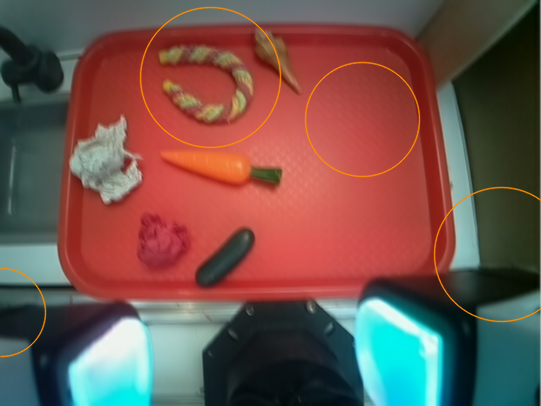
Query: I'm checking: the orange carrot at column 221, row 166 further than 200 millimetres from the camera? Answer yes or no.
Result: Yes
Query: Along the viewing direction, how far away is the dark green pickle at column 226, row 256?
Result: 262 millimetres, roughly.
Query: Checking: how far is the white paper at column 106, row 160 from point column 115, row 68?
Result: About 119 millimetres.
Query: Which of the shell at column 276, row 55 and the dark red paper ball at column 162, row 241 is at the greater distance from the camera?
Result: The shell is deeper.
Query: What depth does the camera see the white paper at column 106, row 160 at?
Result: About 259 millimetres.
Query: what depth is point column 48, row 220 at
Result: 289 millimetres.
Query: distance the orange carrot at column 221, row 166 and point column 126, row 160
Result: Close to 102 millimetres.
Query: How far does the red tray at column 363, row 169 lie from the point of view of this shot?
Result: 294 millimetres, roughly.
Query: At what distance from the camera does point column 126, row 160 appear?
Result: Around 286 millimetres.
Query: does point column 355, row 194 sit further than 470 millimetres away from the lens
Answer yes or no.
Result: No
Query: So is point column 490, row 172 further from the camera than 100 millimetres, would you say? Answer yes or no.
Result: Yes
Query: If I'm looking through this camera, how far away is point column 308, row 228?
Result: About 287 millimetres from the camera.
